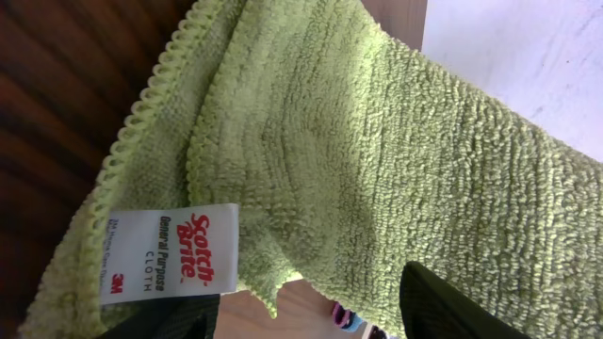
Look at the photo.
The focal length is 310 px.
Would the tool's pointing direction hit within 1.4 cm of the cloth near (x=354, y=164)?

nope

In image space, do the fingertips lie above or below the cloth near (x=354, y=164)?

In the 2D image, the fingertips are below the cloth near (x=354, y=164).

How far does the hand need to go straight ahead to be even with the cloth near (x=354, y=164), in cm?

Around 2.6 cm forward.

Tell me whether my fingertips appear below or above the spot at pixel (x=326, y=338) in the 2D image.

The fingertips appear above the spot at pixel (x=326, y=338) in the 2D image.

